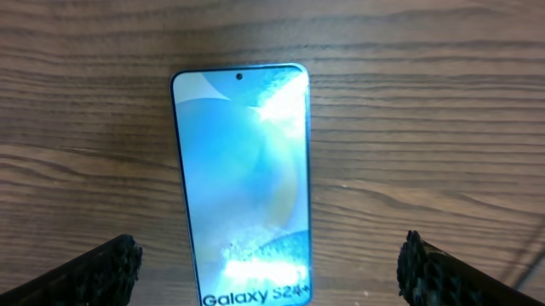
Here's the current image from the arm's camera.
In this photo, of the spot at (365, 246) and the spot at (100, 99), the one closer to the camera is the spot at (100, 99).
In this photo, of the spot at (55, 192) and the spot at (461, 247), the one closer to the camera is the spot at (55, 192).
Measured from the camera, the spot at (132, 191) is 16 centimeters away.
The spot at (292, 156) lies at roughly 16 centimeters from the camera.
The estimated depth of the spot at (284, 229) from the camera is 17 centimeters.
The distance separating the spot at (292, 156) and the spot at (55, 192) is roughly 14 centimeters.
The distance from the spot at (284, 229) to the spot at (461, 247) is 14 centimeters.
